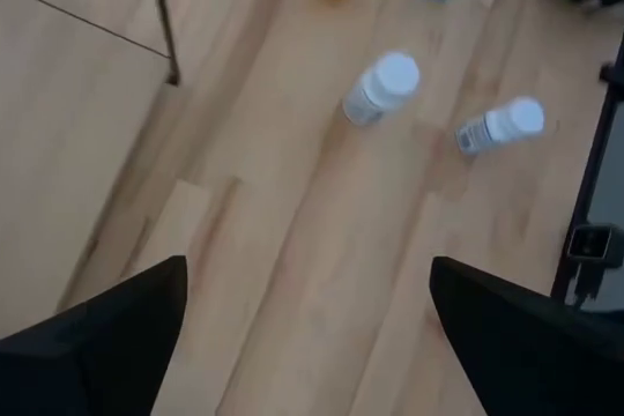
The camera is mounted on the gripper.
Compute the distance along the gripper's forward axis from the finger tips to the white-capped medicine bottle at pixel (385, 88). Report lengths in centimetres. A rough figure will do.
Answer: 28
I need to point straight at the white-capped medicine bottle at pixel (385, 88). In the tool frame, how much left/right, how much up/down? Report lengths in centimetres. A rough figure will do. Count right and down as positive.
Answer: [9, -4]
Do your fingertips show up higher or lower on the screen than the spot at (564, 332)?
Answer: higher
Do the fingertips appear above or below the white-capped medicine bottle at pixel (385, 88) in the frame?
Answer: below
